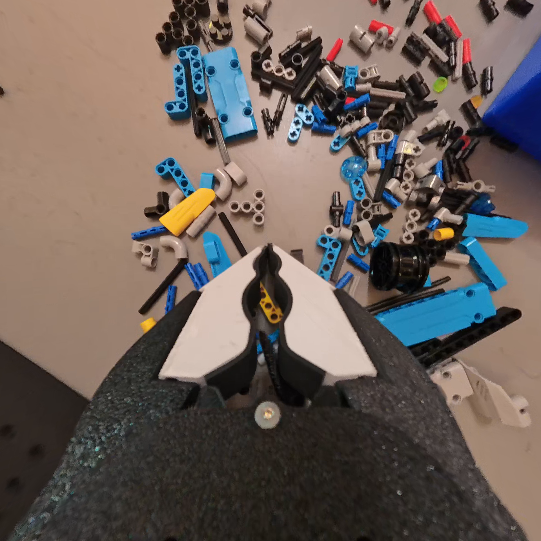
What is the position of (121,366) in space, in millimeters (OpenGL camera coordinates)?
(-43, -28, -66)

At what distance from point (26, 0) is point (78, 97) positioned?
2.94 inches

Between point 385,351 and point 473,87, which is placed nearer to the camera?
point 385,351

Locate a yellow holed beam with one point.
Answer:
(270,307)

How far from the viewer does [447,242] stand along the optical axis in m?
0.150

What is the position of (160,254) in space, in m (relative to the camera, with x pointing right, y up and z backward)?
(-0.076, 0.011, -0.157)

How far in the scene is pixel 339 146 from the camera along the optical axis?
15.2 centimetres

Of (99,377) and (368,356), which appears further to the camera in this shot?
(99,377)

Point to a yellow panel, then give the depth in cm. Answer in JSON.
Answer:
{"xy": [187, 210], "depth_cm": 14.8}

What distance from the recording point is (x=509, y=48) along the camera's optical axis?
0.506ft

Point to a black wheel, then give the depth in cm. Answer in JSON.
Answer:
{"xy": [401, 268], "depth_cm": 12.6}

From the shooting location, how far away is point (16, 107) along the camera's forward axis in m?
0.156

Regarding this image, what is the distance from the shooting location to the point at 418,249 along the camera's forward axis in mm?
131

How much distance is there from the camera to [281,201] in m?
0.156

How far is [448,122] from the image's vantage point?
151mm

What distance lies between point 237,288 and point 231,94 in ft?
0.438

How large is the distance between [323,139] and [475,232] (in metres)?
0.118

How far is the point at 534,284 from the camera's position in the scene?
0.154 meters

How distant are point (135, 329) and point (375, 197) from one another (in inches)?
7.23
